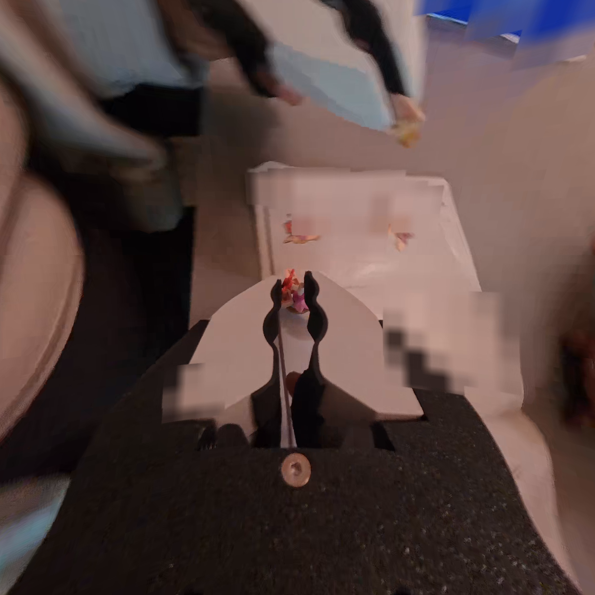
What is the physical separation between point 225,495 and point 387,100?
0.444 ft

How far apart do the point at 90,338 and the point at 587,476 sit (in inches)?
14.41

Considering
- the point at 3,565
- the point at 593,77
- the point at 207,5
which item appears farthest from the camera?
the point at 593,77

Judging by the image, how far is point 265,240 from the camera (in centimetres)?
17.6

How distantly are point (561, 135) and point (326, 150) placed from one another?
0.994 ft

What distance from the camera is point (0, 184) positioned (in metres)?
0.12

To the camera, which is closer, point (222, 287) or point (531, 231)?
point (222, 287)

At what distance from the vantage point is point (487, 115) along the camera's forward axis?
273 mm

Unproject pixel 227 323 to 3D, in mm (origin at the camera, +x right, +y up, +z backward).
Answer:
(-26, -10, -92)

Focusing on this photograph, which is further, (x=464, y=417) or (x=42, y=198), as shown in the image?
(x=42, y=198)

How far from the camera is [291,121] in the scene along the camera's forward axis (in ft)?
0.70

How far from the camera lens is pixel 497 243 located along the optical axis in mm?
223

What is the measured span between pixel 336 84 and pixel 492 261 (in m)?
0.20

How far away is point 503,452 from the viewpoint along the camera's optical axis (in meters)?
0.16

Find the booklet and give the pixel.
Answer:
(354, 261)

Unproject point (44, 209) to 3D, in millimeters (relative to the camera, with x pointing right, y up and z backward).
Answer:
(-162, 57, -160)

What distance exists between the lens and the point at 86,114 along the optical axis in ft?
0.57

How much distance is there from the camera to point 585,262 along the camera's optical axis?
0.24 metres
